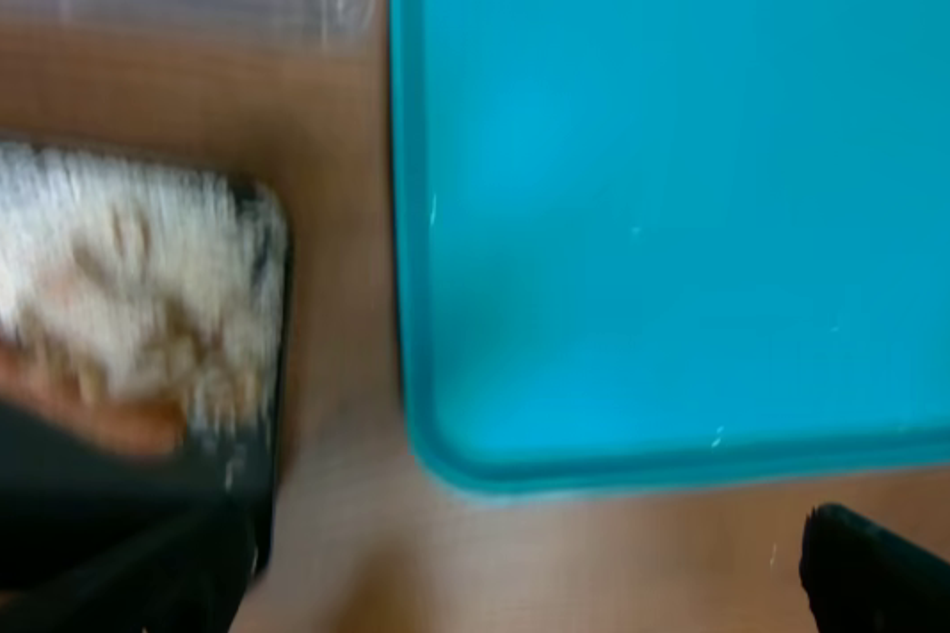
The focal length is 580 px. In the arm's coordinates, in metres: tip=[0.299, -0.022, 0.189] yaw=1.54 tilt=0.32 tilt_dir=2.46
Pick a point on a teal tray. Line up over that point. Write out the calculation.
Teal tray: at (748, 196)
Going straight down, the gripper lands at: (450, 312)
Error right in the picture ≈ 0.150 m
Error up in the picture ≈ 0.057 m
Picture right, in the arm's axes = (cos(yaw), sin(yaw)) = (cos(1.54), sin(1.54)) = (0.031, 1.000)
Picture up, in the arm's axes = (-sin(yaw), cos(yaw)) = (-1.000, 0.031)
Move = error right × picture right + error up × picture up = 0.150 × (0.031, 1.000) + 0.057 × (-1.000, 0.031) = (-0.052, 0.152) m
New position = tip + move = (0.299, -0.022) + (-0.052, 0.152) = (0.247, 0.130) m
Length of the move = √((-0.052)² + 0.152²) = 0.161 m
Lined up before the move (within 0.02 m)? 0.161 ≥ 0.02, so no
